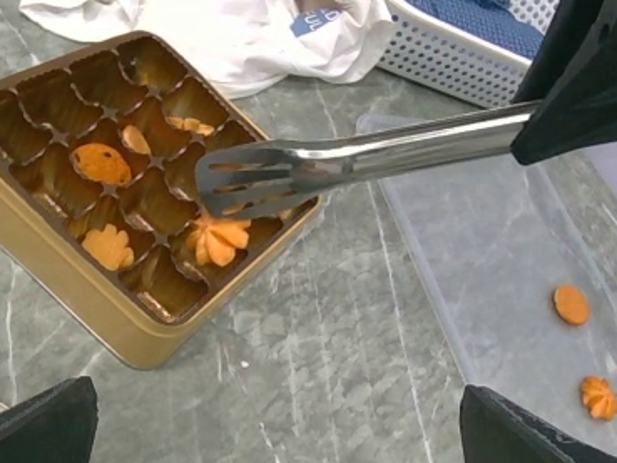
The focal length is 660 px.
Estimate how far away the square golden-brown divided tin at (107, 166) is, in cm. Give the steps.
True size ≈ 18.3 cm
Edge pixels: (12, 77), (238, 289)
Size in pixels = √((238 - 12)² + (289 - 77)²) = 310 px
Depth = focal length · true size / size in pixels = 660 · 18.3 / 310 = 39.0 cm
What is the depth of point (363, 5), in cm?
59.7
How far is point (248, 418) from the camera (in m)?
0.428
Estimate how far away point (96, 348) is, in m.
0.402
